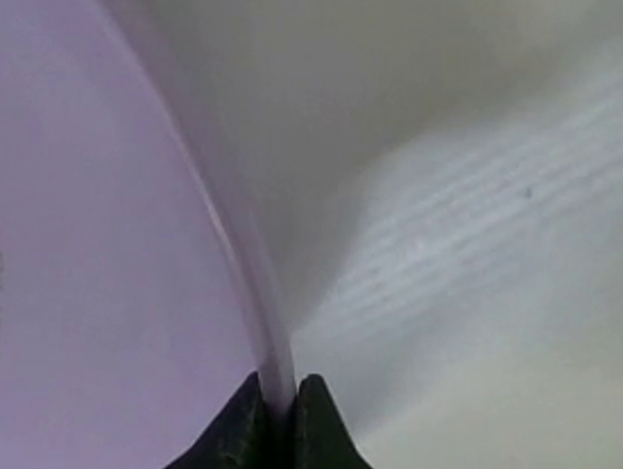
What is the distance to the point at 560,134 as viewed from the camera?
0.165 m

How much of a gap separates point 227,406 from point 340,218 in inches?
2.58

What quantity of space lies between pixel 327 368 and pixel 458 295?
3.7cm

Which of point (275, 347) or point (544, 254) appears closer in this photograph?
point (275, 347)

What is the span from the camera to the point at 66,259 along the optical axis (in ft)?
0.573

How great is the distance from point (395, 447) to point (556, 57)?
0.331 ft

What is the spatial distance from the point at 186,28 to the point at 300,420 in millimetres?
84

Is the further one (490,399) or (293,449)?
(490,399)

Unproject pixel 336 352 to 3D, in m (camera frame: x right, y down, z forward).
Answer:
(0.006, 0.027, 0.201)

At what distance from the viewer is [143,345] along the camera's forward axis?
17.5cm

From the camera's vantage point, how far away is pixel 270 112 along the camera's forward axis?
17.5cm

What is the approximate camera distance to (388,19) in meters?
0.161

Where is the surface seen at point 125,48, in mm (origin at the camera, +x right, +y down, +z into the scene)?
(-30, -30, 148)

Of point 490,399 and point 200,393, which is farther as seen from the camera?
point 490,399

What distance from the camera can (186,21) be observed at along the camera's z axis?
16.9cm

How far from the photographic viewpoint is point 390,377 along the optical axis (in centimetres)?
20.1

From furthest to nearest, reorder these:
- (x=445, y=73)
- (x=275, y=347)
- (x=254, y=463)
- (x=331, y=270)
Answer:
(x=331, y=270) → (x=445, y=73) → (x=275, y=347) → (x=254, y=463)

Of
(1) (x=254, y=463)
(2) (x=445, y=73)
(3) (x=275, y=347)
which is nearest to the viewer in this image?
(1) (x=254, y=463)

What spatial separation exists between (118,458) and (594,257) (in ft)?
0.358

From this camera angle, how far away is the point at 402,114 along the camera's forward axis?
0.557ft

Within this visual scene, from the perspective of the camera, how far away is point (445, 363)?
0.645 feet

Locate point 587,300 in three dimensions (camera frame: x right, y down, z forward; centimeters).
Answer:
(5.7, 1.4, 18.2)

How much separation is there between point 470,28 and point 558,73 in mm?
18
